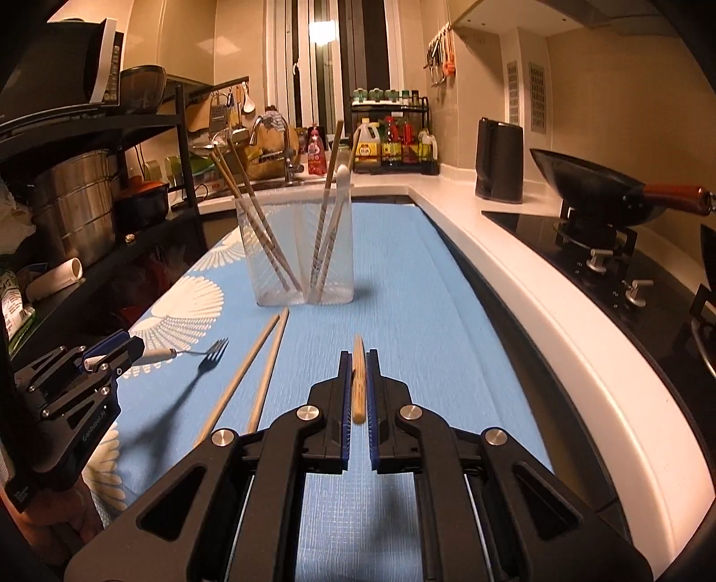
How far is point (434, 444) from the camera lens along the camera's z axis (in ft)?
0.212

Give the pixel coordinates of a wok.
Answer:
(600, 188)

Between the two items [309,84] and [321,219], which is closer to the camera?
[321,219]

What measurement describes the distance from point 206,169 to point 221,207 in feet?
1.547

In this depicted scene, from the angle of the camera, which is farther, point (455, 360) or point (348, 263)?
point (348, 263)

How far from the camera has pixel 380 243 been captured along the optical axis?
0.544 meters

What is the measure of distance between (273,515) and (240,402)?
217mm

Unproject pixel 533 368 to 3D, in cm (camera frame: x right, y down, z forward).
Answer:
(19.2, 8.2, 24.9)

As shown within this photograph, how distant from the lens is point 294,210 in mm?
316

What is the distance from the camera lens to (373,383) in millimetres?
98

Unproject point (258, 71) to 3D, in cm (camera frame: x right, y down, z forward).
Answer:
(-55.8, -124.9, 109.2)

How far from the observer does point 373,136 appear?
1.183m

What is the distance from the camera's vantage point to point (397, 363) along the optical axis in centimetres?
27.3

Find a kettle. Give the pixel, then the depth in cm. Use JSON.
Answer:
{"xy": [499, 163], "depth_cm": 64.3}

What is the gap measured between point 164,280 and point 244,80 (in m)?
1.193

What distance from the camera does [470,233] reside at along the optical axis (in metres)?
0.451

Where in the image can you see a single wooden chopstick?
[359, 384]

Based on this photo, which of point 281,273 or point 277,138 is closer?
point 281,273

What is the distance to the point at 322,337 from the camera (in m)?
0.316

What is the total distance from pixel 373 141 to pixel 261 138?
54.1cm
